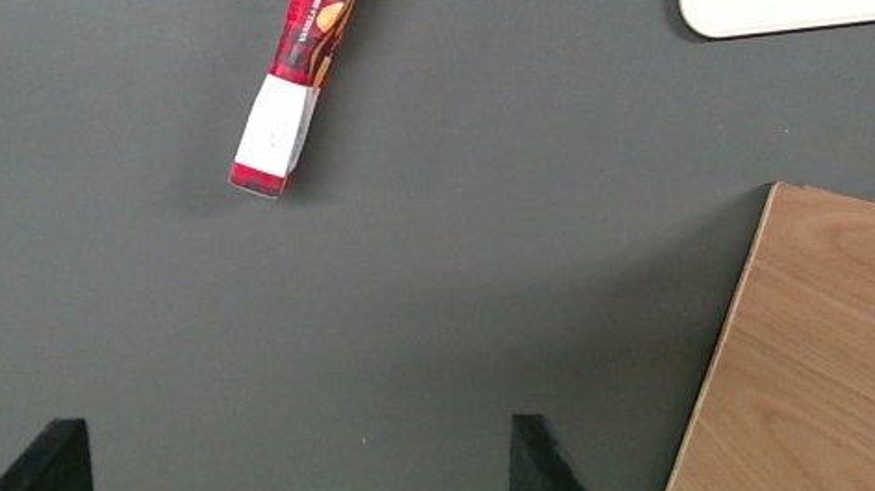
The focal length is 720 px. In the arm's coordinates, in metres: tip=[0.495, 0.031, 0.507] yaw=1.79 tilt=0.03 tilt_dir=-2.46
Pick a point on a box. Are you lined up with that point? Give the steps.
Box: pixel (301, 58)
Where the gripper would land: (339, 173)
Error right in the picture ~ -0.026 m
Error up in the picture ~ 0.100 m
Picture right, in the arm's axes = (cos(yaw), sin(yaw)) = (cos(1.79), sin(1.79)) = (-0.217, 0.976)
Picture up, in the arm's axes = (-sin(yaw), cos(yaw)) = (-0.976, -0.217)
Move = error right * picture right + error up * picture up = -0.026 * (-0.217, 0.976) + 0.100 * (-0.976, -0.217) = (-0.092, -0.047) m
Goal = tip + move = (0.495, 0.031) + (-0.092, -0.047) = (0.403, -0.016) m
Distance to move = sqrt((-0.092)**2 + (-0.047)**2) = 0.103 m
Lined up (within 0.02 m)? 0.103 >= 0.02, so no
